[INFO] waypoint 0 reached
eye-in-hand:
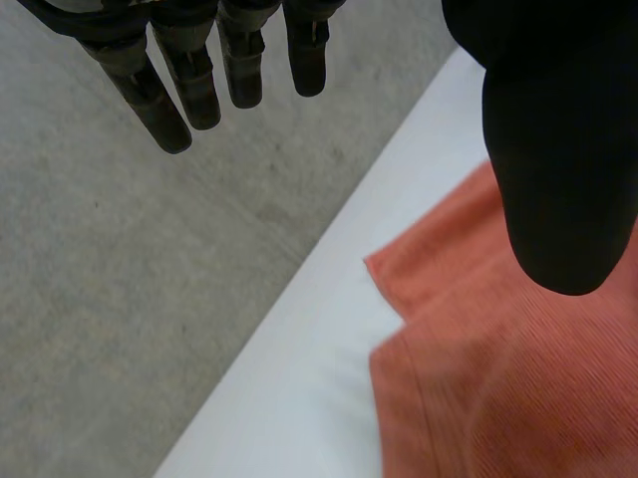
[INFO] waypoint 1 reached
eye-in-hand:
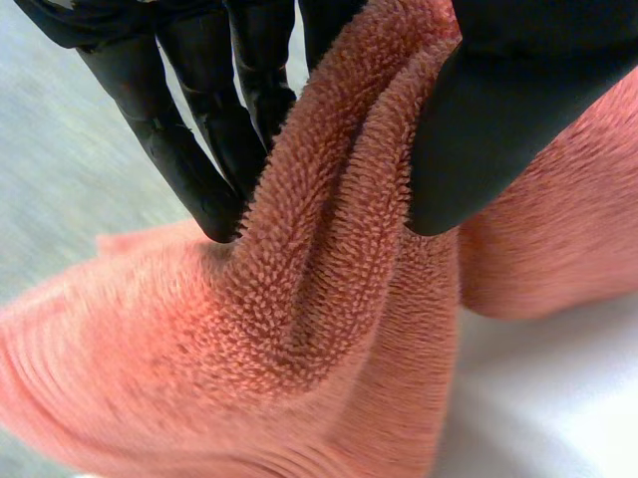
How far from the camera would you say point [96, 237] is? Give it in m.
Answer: 0.567
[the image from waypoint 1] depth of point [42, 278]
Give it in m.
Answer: 0.554
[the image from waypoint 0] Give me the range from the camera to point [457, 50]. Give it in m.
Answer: 0.866
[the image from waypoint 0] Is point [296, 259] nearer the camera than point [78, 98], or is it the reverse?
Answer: point [78, 98]
